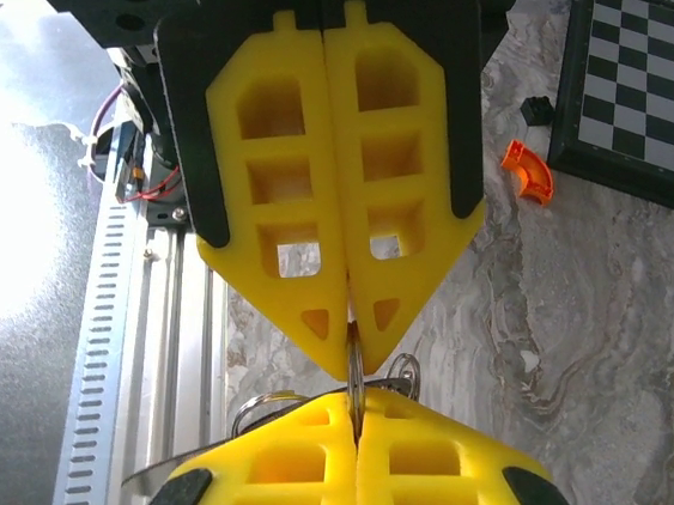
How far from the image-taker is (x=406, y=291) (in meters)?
0.086

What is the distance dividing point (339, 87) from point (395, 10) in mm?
15

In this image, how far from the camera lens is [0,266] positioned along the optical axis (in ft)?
1.501

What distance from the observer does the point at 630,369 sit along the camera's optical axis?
45.8cm

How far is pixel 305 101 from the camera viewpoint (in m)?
0.077

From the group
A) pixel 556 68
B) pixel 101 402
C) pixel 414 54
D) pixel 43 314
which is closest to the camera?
pixel 414 54

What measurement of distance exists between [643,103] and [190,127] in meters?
0.667

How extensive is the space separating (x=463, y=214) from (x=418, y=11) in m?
0.035

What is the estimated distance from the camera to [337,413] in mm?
83

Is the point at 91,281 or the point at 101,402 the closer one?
the point at 101,402

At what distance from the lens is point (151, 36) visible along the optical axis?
101 mm

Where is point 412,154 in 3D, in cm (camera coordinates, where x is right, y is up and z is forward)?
(1.4, 1.8, 8.4)

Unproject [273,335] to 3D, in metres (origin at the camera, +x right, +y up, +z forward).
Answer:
(-0.060, -0.078, 0.446)

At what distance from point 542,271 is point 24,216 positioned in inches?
21.50

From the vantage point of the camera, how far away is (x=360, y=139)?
7.9 cm

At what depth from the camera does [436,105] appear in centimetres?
7.8

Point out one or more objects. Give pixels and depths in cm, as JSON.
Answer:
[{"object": "metal sheet", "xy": [26, 192], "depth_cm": 49.4}]

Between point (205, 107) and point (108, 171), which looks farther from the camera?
point (108, 171)
